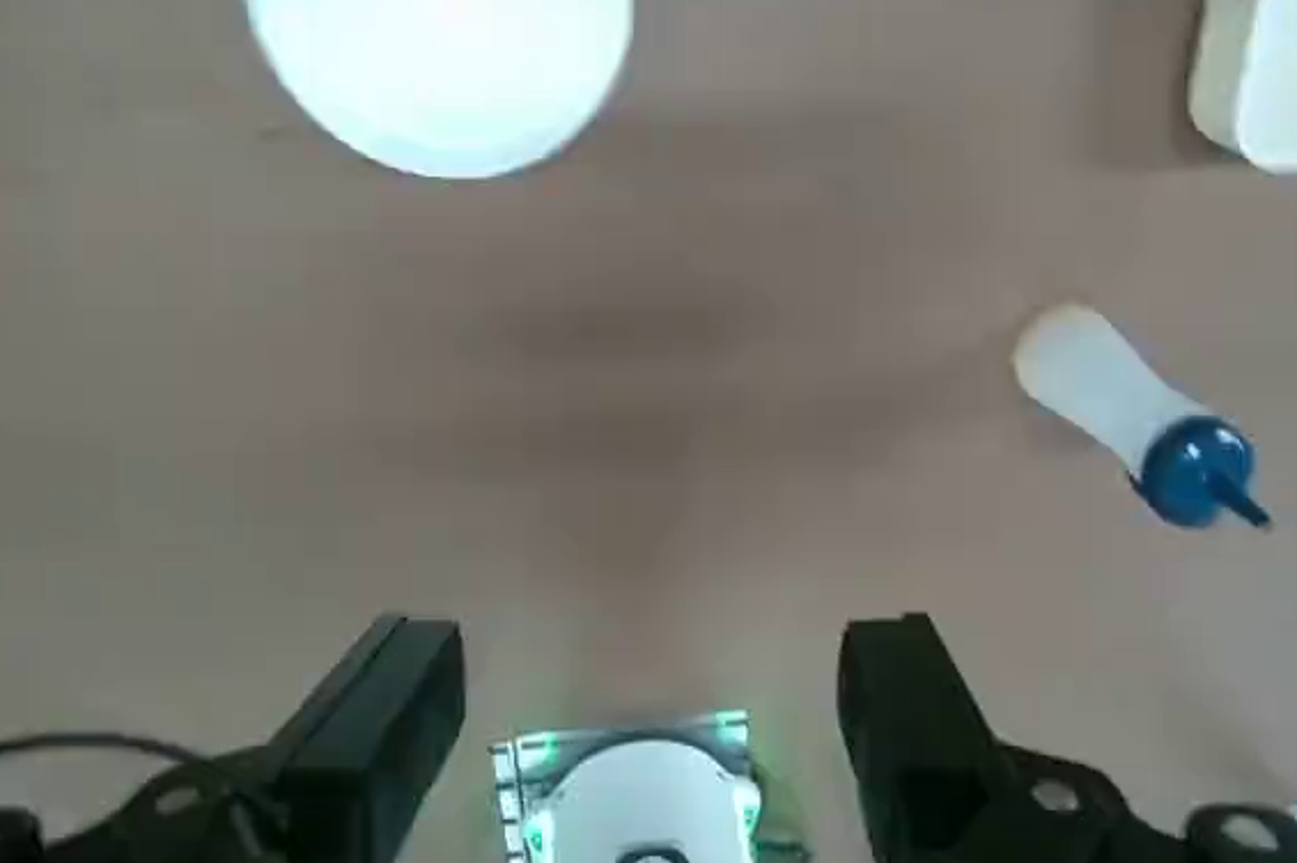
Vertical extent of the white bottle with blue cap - 16.8 cm.
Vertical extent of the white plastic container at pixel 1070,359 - 12.7 cm.
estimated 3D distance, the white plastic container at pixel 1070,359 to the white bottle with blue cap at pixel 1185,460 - 11.4 cm.
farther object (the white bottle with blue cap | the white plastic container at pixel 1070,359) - The white plastic container.
